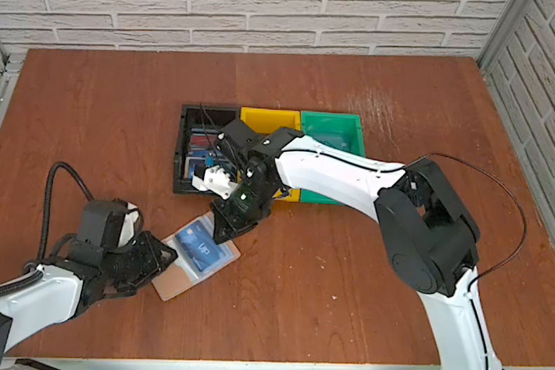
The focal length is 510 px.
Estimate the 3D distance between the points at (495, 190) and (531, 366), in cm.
33.0
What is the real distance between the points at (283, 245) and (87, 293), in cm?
40.2
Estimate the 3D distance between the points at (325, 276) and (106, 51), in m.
0.73
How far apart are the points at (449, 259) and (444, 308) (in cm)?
7.5
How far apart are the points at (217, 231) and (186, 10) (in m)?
0.53
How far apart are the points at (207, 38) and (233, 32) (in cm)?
6.4
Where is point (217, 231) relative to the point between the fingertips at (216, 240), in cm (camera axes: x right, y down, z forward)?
0.1, -2.2, -1.7
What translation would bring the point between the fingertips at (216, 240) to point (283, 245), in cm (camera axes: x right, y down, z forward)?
12.4, 1.5, 2.8
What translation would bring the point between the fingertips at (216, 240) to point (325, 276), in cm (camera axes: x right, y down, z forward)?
19.5, 6.2, -0.7
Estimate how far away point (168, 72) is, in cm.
122.6
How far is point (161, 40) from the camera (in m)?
1.25
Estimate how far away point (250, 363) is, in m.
0.82
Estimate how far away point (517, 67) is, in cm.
117.7
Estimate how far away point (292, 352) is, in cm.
82.6
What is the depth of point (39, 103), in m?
1.15
